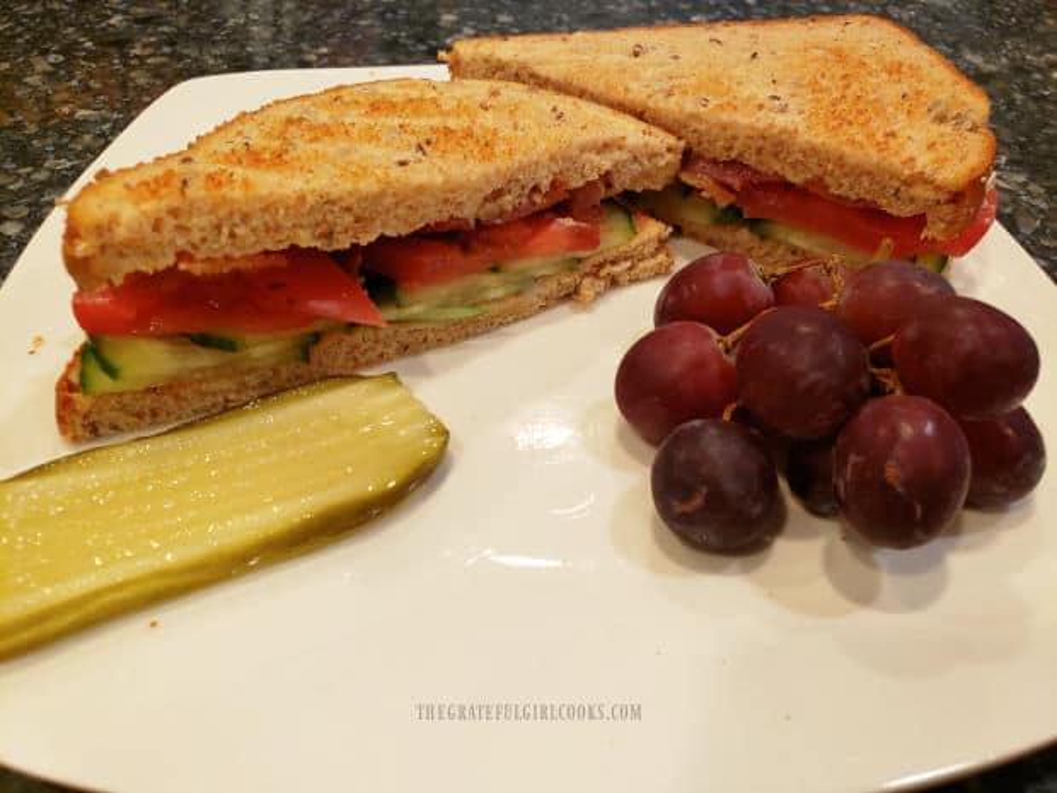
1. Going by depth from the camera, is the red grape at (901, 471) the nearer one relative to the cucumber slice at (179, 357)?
Yes
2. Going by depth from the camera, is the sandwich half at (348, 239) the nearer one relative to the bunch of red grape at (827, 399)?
No
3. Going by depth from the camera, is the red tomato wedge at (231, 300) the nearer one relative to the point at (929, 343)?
No
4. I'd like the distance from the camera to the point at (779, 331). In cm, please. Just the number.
21.8
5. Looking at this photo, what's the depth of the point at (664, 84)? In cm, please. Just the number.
30.5
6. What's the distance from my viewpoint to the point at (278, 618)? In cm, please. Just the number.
22.2
